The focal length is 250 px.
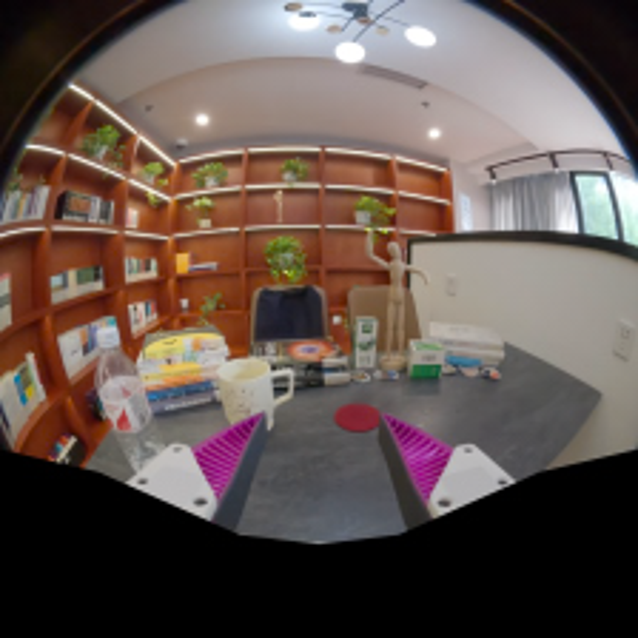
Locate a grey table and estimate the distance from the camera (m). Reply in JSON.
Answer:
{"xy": [314, 485], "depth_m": 0.274}

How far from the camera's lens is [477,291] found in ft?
3.024

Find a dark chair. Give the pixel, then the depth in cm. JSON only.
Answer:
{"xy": [289, 311], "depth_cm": 116.9}

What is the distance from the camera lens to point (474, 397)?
1.474 feet

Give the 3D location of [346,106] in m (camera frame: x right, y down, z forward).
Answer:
(0.221, -1.810, 1.530)

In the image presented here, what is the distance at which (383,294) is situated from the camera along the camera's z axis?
1244mm

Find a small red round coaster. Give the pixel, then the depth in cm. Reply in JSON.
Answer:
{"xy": [357, 420], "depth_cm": 42.0}

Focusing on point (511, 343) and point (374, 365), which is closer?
point (374, 365)

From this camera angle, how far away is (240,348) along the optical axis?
265.0cm

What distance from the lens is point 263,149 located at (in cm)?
205.6

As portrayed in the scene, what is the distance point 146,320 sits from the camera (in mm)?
1984

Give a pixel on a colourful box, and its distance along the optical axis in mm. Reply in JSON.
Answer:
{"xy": [180, 360], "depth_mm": 474}

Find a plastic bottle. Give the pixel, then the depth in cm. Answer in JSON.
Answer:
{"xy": [126, 405], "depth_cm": 19.9}

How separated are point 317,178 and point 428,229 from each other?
1406mm

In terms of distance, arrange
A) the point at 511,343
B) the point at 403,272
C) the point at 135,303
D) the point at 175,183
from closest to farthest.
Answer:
the point at 403,272 < the point at 511,343 < the point at 135,303 < the point at 175,183

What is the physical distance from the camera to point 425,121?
1588 mm

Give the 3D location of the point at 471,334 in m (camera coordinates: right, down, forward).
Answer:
(0.442, 0.048, 0.632)

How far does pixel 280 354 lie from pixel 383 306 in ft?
2.523

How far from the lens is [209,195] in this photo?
7.229 feet

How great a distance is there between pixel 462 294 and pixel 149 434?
3.986ft

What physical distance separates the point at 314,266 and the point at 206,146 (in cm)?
180.8

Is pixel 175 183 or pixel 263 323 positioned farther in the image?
pixel 175 183

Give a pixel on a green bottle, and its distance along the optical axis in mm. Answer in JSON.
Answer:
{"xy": [365, 343], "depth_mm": 614}
